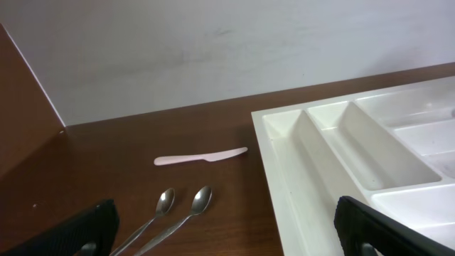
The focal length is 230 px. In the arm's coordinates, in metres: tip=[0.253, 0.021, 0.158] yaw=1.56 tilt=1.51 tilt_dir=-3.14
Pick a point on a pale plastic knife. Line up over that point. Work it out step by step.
Pale plastic knife: pixel (201, 156)
Going straight down, the gripper lands: below the picture
Error right in the picture ≈ -0.080 m
Error up in the picture ≈ 0.272 m
Picture right, in the arm's axes = (cos(yaw), sin(yaw)) = (cos(1.56), sin(1.56)) = (0.011, 1.000)
Picture up, in the arm's axes = (-sin(yaw), cos(yaw)) = (-1.000, 0.011)
Move = error right · picture right + error up · picture up = -0.080 · (0.011, 1.000) + 0.272 · (-1.000, 0.011) = (-0.273, -0.077) m
Goal = tip + move = (0.253, 0.021) + (-0.273, -0.077) = (-0.020, -0.056) m
Length of the move = √((-0.273)² + (-0.077)²) = 0.284 m
Lined up already (within 0.02 m)? 0.284 ≥ 0.02, so no
